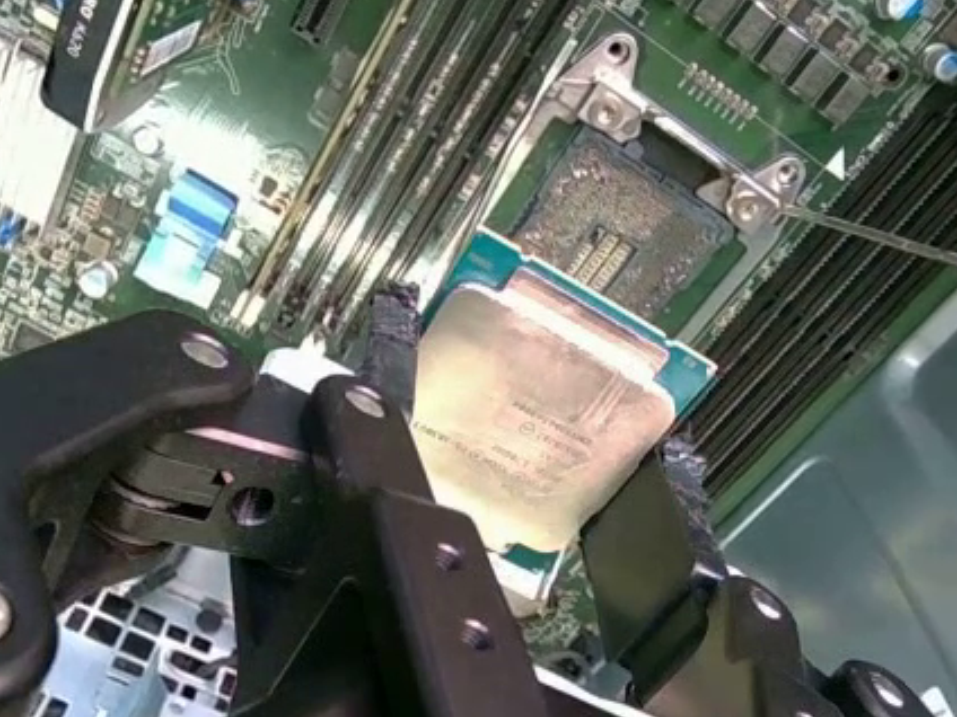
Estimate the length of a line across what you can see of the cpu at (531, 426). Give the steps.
Actual size ≈ 4.1 cm
Endpoints: (418, 354), (622, 484)
Apparent size = sqrt((622 - 418)^2 + (484 - 354)^2) = 242 px
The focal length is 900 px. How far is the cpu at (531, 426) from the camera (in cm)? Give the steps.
Depth = focal length * actual size / apparent size = 900 * 4.1 / 242 = 15.2 cm
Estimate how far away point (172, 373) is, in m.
0.099
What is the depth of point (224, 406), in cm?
10.5
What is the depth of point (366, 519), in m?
0.090
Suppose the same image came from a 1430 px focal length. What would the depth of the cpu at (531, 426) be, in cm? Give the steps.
Depth = focal length * actual size / apparent size = 1430 * 4.1 / 242 = 24.2 cm
